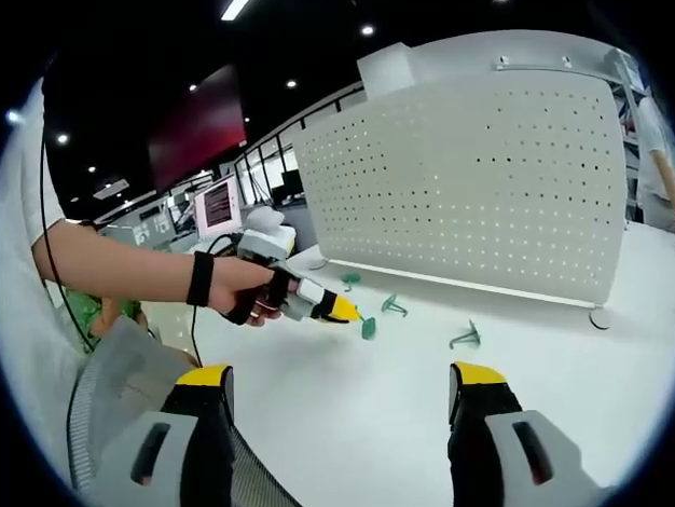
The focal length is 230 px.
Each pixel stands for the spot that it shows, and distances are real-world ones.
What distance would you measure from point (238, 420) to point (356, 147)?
1.677 feet

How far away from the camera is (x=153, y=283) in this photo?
0.195 m

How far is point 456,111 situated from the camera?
0.872 ft

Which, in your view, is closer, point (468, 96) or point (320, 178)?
point (468, 96)

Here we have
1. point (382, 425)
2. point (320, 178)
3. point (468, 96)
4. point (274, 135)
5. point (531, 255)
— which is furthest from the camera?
point (274, 135)

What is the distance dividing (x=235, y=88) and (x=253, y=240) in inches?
25.70

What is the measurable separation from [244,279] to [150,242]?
5467 mm

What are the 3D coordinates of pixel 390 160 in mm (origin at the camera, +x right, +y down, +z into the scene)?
(98, -174, 390)

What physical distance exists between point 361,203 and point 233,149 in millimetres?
496

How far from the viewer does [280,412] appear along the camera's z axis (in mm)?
226

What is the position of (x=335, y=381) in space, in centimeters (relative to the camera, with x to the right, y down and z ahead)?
(-0.3, 16.5, 26.2)

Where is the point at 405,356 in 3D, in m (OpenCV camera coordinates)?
(0.092, 0.138, 0.274)

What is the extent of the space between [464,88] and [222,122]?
71.8cm

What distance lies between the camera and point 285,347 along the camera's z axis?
34.6cm

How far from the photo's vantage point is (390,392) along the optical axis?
22.7cm

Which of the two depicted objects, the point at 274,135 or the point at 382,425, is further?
the point at 274,135

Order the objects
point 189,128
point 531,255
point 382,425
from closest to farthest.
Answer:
point 382,425 < point 531,255 < point 189,128

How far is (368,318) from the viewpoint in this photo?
0.374 metres

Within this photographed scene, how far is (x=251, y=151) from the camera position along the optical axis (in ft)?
16.439

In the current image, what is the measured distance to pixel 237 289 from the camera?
24.9cm

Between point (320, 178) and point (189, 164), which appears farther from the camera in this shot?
point (189, 164)

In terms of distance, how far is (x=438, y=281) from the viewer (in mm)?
422

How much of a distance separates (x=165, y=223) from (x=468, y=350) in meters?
5.712
